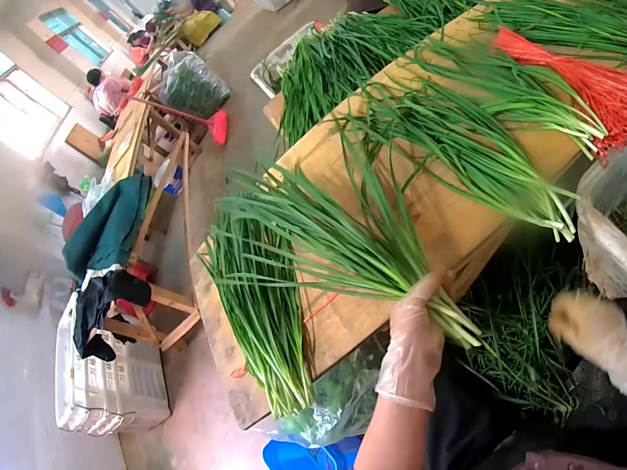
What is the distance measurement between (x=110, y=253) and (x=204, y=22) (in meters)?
3.97

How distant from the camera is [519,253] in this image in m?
0.71

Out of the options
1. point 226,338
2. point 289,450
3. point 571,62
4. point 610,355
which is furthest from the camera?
point 289,450

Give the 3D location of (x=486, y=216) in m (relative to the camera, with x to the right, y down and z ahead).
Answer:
(0.240, -0.027, 0.432)

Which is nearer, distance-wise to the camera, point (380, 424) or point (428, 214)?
point (380, 424)

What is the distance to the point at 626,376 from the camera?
0.23 metres

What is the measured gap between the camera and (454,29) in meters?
0.62

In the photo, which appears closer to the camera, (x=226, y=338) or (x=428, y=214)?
(x=428, y=214)

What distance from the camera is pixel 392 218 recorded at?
47.6 centimetres

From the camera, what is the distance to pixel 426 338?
13.62 inches

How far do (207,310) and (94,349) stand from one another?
37.28 inches

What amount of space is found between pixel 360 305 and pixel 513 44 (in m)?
0.55

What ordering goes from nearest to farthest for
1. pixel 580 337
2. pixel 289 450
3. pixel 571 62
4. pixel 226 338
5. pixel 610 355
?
pixel 610 355 → pixel 580 337 → pixel 571 62 → pixel 226 338 → pixel 289 450

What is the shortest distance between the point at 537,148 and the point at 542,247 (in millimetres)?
348

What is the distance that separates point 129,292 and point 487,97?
122.7cm

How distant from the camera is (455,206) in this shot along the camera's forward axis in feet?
1.53

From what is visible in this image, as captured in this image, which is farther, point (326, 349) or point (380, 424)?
point (326, 349)

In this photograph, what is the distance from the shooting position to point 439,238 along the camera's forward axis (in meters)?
0.46

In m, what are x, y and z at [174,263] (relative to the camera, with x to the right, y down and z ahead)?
(-0.820, 0.157, 1.878)

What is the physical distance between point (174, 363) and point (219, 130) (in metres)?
1.46

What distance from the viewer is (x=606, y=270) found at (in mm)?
421

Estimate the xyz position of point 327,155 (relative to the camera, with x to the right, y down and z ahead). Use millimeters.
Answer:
(24, -155, 658)

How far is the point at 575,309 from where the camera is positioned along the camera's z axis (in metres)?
0.31
